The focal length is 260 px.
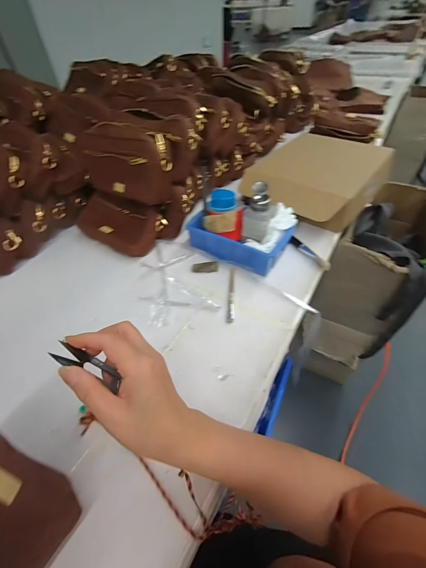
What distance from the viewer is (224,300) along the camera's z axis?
18.43 inches

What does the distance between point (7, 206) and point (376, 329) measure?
982 millimetres

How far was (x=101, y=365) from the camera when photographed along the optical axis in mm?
249

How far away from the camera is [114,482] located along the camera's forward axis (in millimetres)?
296

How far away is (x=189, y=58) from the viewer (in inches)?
61.59

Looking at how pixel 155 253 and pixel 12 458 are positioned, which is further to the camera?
pixel 155 253

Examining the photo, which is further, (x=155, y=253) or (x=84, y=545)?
(x=155, y=253)

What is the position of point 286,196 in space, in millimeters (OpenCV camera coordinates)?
(176, -209, 616)

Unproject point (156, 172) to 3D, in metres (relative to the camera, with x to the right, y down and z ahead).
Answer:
(-0.108, -0.213, 0.493)

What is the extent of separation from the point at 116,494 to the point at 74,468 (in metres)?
0.06

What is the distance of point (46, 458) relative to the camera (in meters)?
0.30

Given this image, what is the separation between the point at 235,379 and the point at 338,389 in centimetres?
100.7

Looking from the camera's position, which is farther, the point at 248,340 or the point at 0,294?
the point at 0,294

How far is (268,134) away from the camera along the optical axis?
2.776ft

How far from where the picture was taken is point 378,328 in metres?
0.77

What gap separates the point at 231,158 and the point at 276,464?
72.7 centimetres

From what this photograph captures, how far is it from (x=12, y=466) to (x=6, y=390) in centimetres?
21.2

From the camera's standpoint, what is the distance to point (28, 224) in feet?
1.84

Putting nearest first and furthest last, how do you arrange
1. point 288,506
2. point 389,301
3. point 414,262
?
1. point 288,506
2. point 414,262
3. point 389,301

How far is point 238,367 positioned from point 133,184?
0.41 metres

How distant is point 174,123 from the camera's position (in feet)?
1.64

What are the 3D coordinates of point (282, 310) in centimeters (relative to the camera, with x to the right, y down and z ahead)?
(12.3, 4.6, 45.5)

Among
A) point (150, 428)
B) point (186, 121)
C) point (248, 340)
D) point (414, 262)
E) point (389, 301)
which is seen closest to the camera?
point (150, 428)
